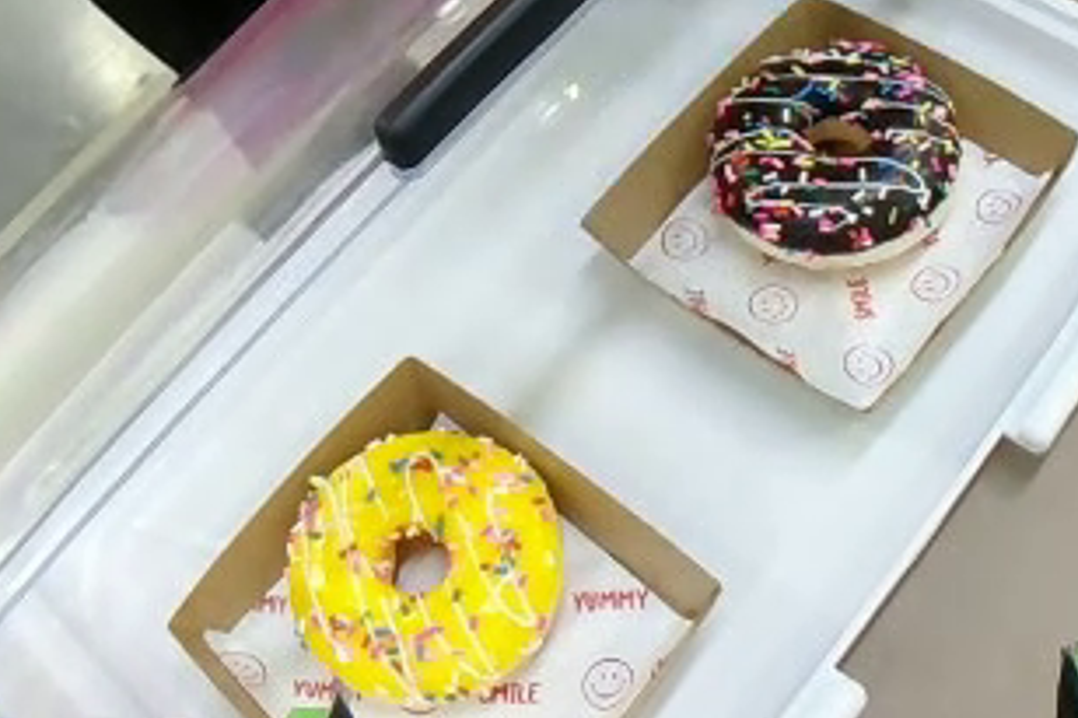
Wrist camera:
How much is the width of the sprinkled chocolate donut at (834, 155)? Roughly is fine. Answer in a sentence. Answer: The breadth of the sprinkled chocolate donut at (834, 155) is about 9cm.
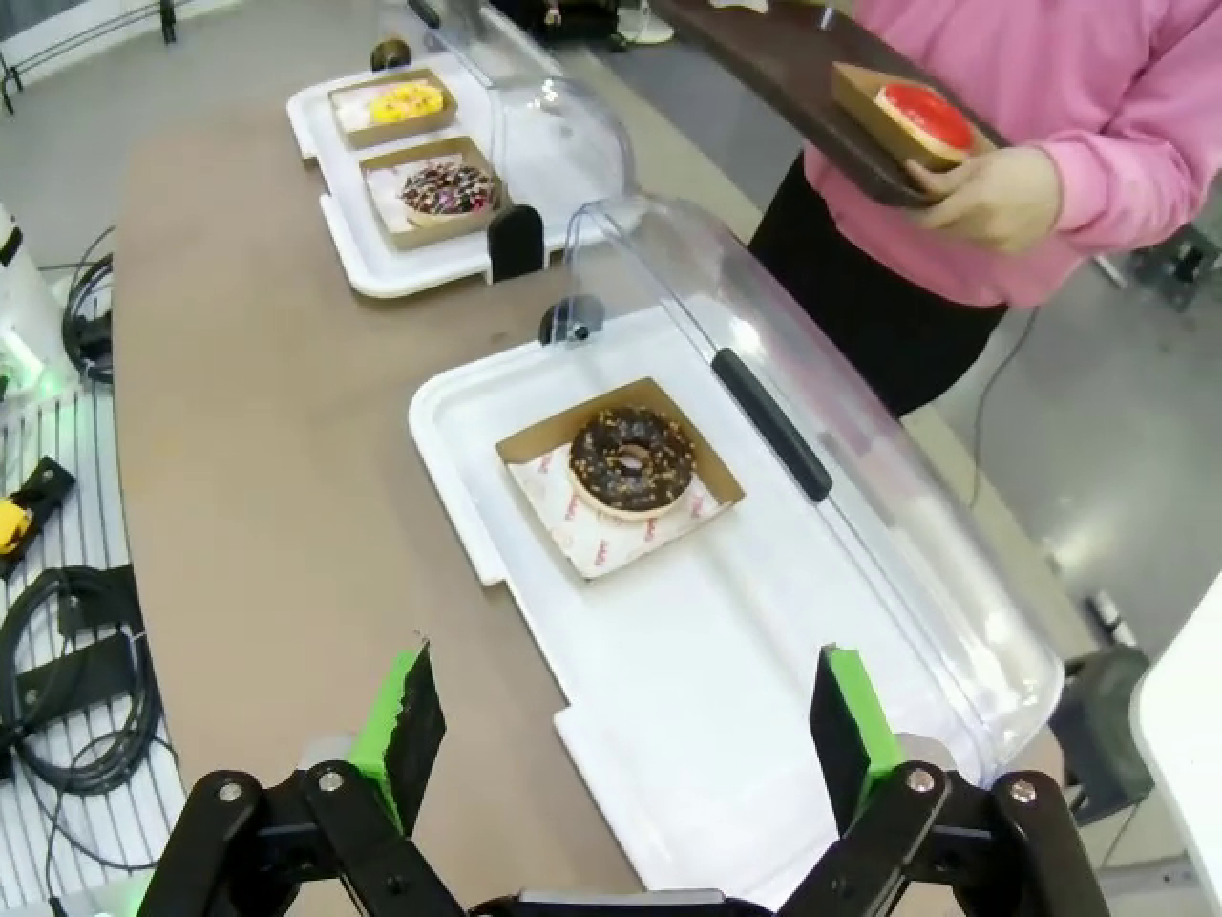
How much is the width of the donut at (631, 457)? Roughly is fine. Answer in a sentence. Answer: The breadth of the donut at (631, 457) is about 9cm.
